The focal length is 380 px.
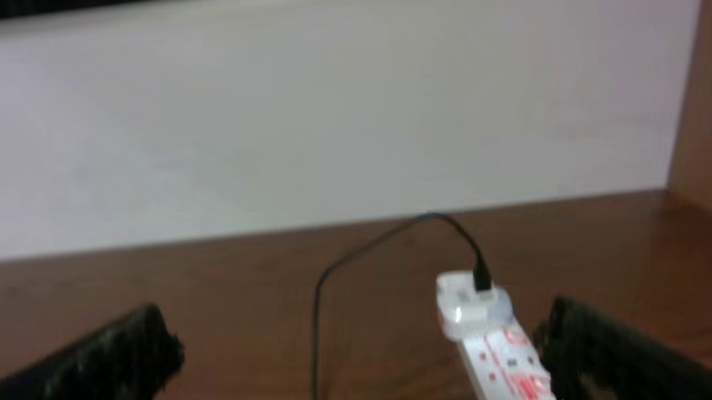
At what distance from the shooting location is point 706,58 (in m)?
0.55

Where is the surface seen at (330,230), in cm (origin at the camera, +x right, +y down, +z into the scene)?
(-4.3, 5.1, 64.0)

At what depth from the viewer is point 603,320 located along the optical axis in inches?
2.92

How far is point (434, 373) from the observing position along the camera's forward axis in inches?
14.21

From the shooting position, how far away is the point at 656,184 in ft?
2.17

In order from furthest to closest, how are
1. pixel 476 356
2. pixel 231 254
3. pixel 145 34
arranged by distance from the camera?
pixel 231 254
pixel 145 34
pixel 476 356

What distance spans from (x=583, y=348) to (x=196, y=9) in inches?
22.91

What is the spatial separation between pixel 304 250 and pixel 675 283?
0.47m

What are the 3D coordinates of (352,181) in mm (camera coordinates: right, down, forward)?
(-6, -31, 629)

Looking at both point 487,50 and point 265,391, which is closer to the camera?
point 265,391

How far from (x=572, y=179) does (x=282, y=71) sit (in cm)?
51.2

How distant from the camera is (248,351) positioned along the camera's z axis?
414mm

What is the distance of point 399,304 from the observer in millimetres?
451

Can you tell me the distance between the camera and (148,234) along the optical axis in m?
0.65

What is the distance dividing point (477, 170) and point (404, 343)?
1.129 ft

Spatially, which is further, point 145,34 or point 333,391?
point 145,34

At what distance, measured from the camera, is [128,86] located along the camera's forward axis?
1.790 ft

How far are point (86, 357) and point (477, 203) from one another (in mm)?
644

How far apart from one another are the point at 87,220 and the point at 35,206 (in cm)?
8.4

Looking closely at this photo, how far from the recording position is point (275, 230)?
66.0 centimetres

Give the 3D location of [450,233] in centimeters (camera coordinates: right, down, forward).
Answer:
(14.3, 5.1, 57.8)

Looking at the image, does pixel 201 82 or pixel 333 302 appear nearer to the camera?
pixel 333 302

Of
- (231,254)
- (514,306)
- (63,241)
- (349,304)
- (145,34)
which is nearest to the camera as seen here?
(514,306)
